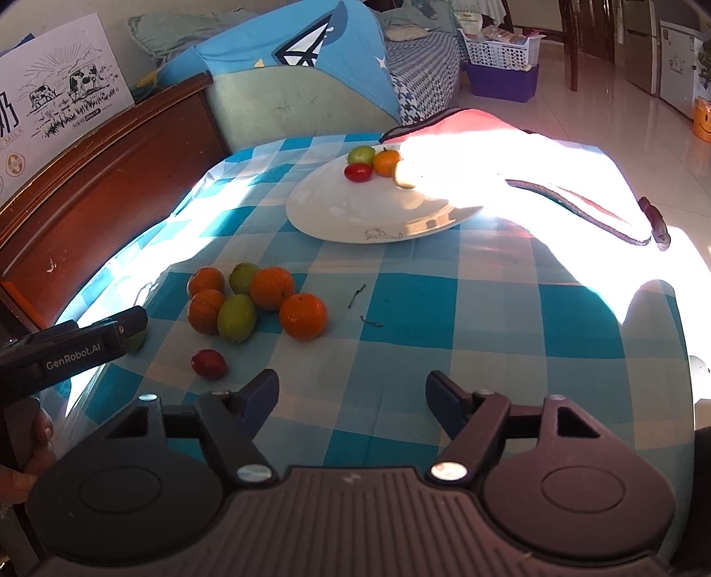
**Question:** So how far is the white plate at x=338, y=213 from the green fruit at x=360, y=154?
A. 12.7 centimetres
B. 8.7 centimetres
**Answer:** B

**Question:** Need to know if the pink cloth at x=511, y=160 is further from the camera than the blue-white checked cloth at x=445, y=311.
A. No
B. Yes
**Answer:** B

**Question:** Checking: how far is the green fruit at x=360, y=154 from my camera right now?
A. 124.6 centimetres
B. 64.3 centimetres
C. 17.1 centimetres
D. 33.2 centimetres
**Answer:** D

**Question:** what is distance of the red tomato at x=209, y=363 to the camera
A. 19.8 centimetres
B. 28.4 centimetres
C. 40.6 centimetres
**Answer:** A

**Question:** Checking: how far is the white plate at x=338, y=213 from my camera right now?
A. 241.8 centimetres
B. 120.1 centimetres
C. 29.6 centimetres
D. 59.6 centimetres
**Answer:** C

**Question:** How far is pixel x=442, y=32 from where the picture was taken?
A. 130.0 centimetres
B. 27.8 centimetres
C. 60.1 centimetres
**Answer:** A

